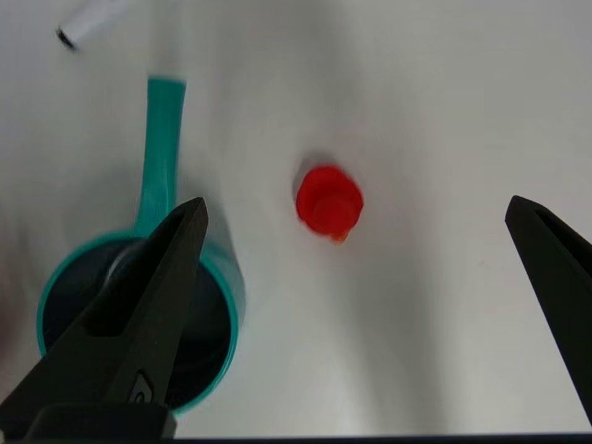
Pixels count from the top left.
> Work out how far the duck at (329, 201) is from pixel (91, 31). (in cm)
20.3 centimeters
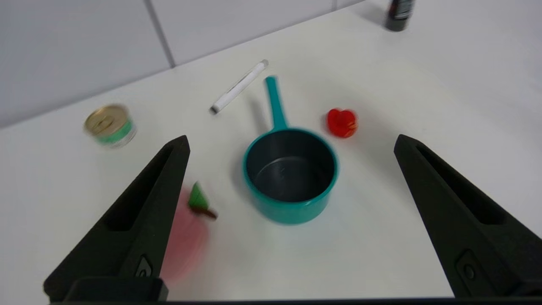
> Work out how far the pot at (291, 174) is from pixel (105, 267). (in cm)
31.9 centimeters
